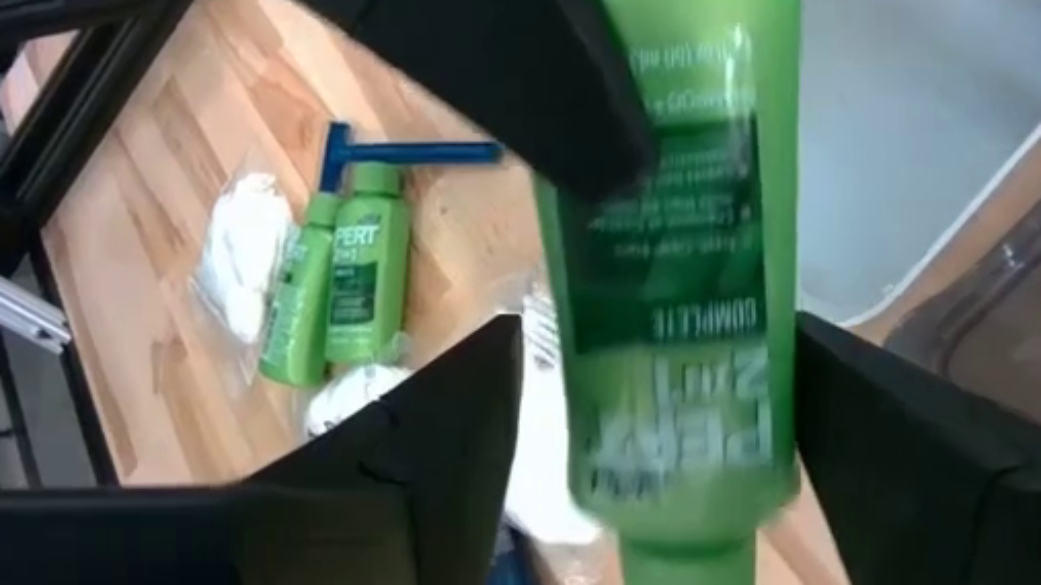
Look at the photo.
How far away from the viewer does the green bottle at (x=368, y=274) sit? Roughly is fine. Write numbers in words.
Thirty-two centimetres.
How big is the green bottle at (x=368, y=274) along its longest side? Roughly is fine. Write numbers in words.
Ten centimetres.
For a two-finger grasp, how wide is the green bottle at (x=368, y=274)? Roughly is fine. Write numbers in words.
Three centimetres.
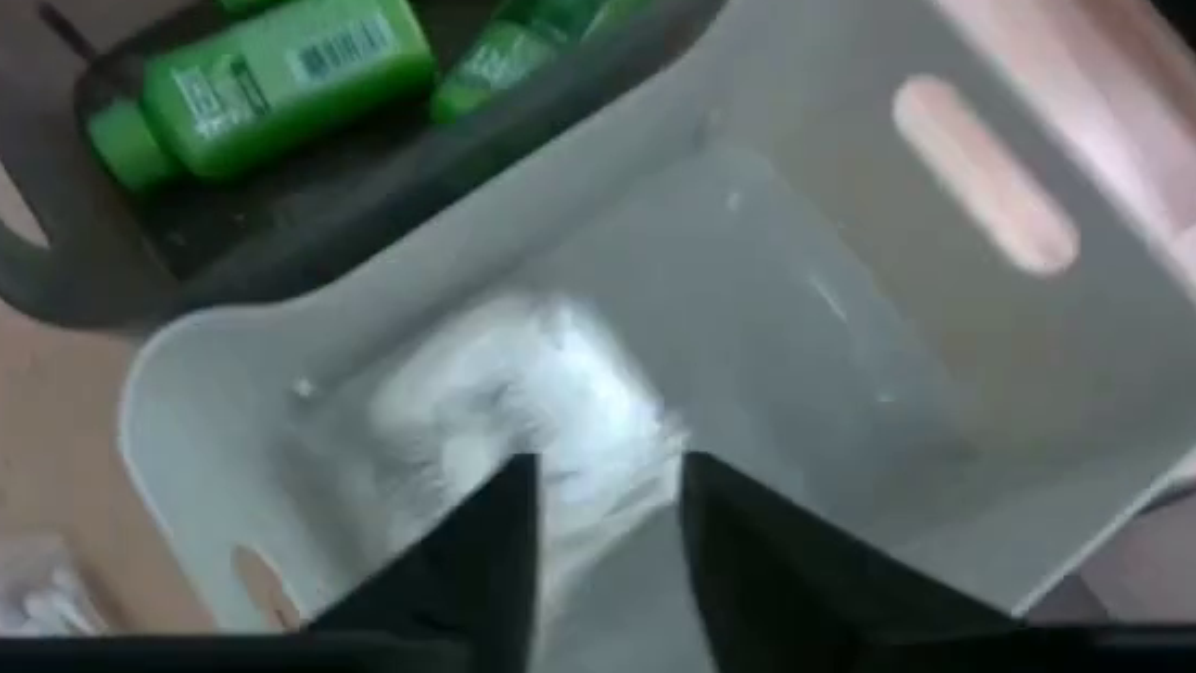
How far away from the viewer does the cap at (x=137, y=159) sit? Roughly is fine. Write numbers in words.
Twenty centimetres.
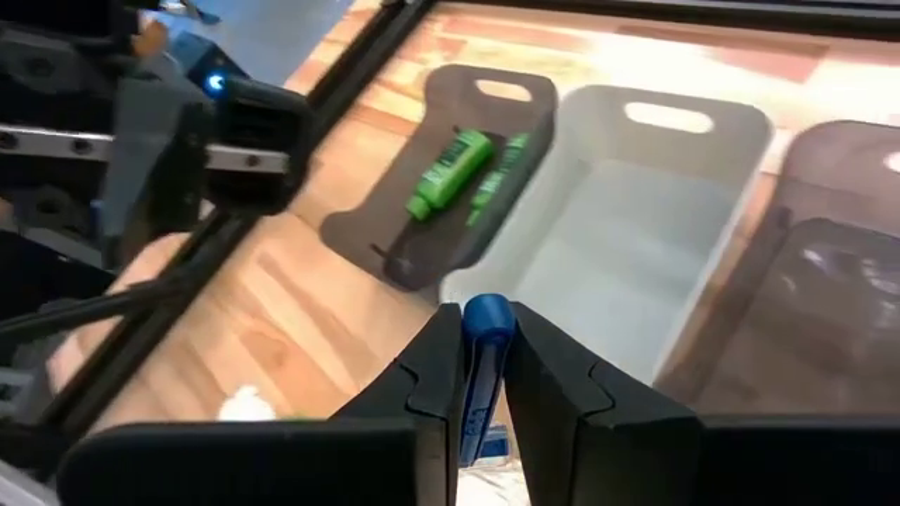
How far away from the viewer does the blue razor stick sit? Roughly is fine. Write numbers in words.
Nine centimetres.
